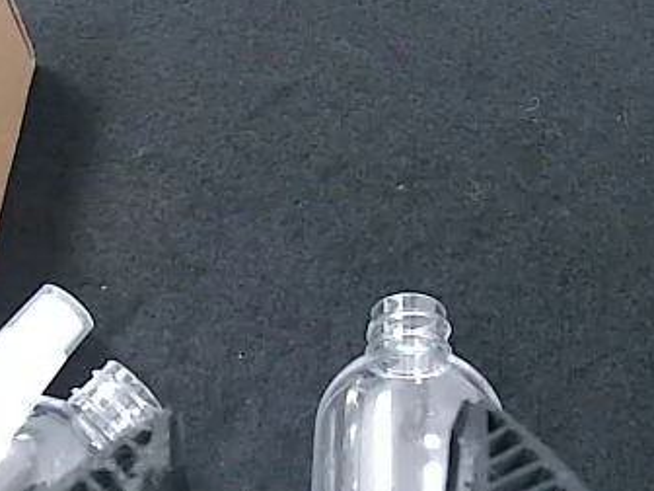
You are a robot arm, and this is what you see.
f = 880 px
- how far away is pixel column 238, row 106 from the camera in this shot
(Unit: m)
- 0.293 m.
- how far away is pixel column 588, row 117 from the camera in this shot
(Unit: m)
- 0.275 m.
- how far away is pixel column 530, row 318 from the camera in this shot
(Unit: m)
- 0.233 m.
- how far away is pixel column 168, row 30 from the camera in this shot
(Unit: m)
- 0.321 m.
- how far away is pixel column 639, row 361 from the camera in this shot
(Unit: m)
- 0.223 m.
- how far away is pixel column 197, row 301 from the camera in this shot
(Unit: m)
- 0.245 m.
